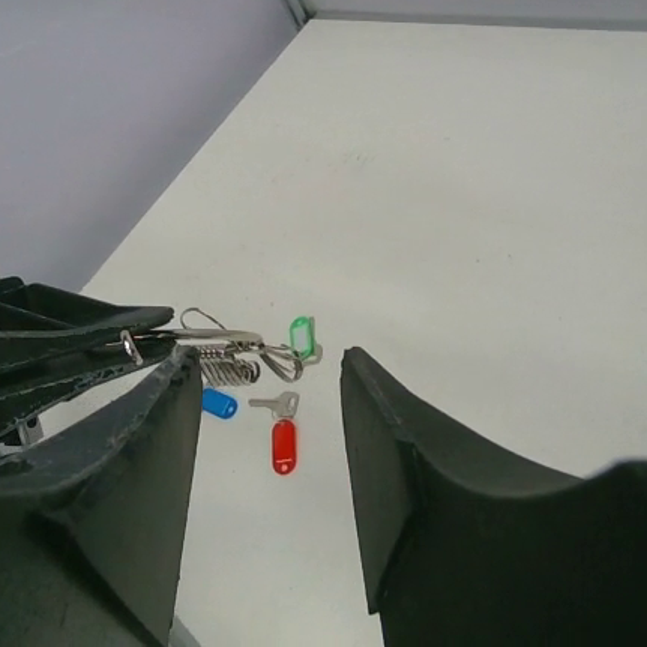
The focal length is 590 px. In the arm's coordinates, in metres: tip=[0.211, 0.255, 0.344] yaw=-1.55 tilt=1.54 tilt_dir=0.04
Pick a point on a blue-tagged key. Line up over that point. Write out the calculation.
Blue-tagged key: pixel (216, 403)
Spot straight below the gripper: (499, 588)
Offset right in the picture ≈ -0.227 m
Offset up in the picture ≈ 0.182 m
Picture right, in the arm's axes = (cos(yaw), sin(yaw)) = (cos(-1.55), sin(-1.55)) = (0.021, -1.000)
Picture up, in the arm's axes = (-sin(yaw), cos(yaw)) = (1.000, 0.021)
Move = offset right × picture right + offset up × picture up = -0.227 × (0.021, -1.000) + 0.182 × (1.000, 0.021) = (0.177, 0.231) m
Target = tip + move = (0.211, 0.255) + (0.177, 0.231) = (0.388, 0.486) m
Length of the move = √(0.177² + 0.231²) = 0.291 m
Lined up already (within 0.02 m)? 0.291 ≥ 0.02, so no
